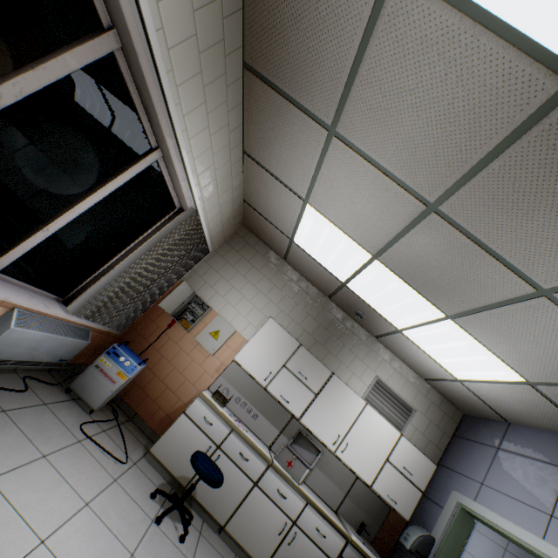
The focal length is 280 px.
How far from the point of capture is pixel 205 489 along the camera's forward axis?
3.25 metres

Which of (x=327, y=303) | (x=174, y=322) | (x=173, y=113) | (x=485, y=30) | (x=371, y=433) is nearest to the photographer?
(x=485, y=30)

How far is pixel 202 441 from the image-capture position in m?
3.39

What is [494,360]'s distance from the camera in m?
2.96

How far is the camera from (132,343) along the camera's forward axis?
4.19 m

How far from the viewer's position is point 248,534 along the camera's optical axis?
316cm

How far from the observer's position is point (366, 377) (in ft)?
14.6

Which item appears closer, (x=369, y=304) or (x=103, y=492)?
(x=103, y=492)

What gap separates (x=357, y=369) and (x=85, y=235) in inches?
159

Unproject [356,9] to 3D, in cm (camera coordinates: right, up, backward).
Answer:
(43, 152, -157)

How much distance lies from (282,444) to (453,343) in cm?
248

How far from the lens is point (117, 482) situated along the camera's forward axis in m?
2.58

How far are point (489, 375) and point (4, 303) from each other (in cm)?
477

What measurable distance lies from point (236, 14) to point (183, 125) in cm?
87

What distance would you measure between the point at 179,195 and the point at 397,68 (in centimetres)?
238

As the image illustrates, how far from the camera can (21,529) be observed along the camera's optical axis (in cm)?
161

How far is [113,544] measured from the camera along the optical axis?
79.1 inches

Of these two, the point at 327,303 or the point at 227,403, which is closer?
the point at 227,403

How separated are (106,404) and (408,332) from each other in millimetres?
3942

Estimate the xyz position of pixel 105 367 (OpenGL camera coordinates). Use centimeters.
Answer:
(-201, -102, -322)

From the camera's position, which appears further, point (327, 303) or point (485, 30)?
point (327, 303)

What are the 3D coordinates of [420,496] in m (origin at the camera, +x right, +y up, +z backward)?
(1.84, -2.83, -3.63)

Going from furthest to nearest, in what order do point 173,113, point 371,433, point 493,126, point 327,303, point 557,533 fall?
point 327,303 > point 371,433 > point 557,533 > point 173,113 > point 493,126
